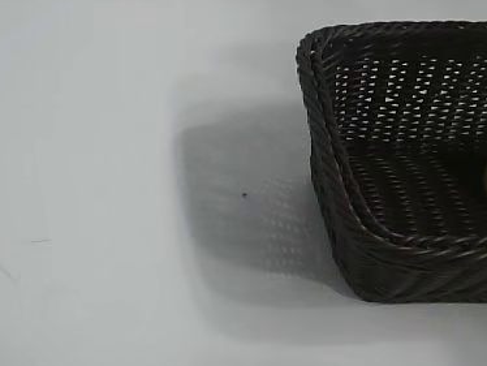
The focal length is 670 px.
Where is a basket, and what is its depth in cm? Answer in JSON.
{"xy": [333, 143], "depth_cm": 39.4}
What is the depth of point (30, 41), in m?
0.59
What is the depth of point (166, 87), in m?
0.56
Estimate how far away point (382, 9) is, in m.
0.65
